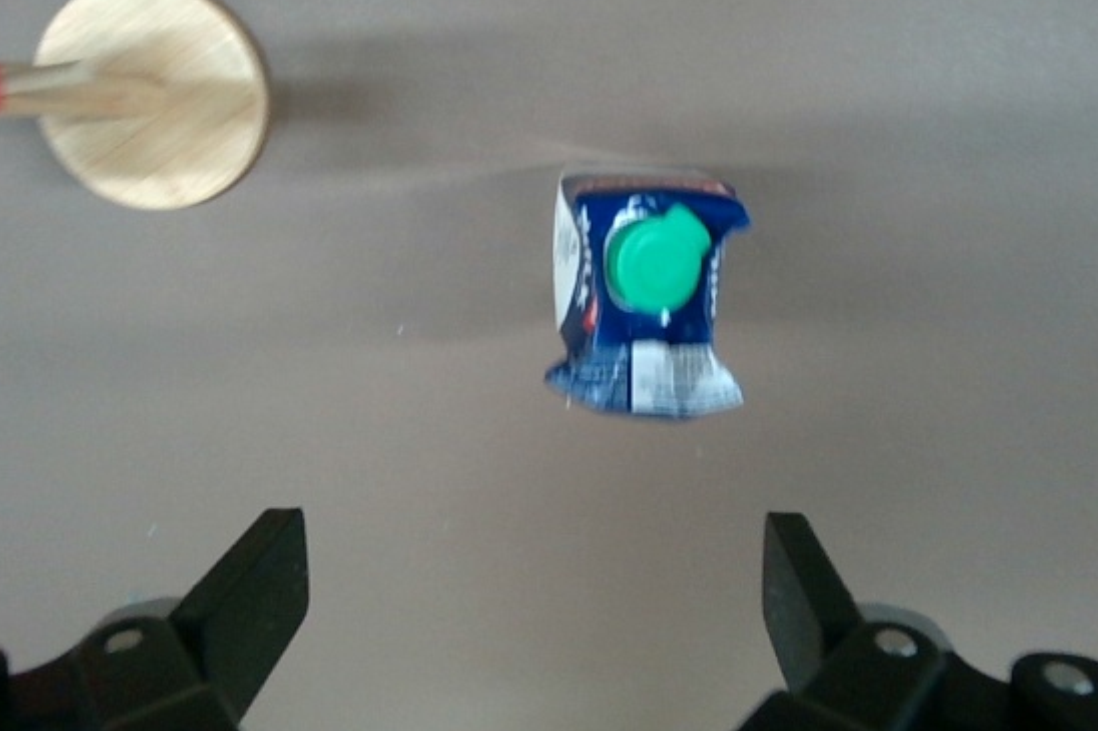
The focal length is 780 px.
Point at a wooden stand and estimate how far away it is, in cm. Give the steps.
Location: (153, 91)
Endpoints: (58, 15), (243, 172)
Apparent span = √((243 - 58)² + (172 - 15)²) = 243 px
True span ≈ 12.4 cm
Depth = focal length · true span / apparent span = 780 · 12.4 / 243 = 39.8 cm
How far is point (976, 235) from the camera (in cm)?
45.4
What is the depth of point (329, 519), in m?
0.482
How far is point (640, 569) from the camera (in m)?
0.492
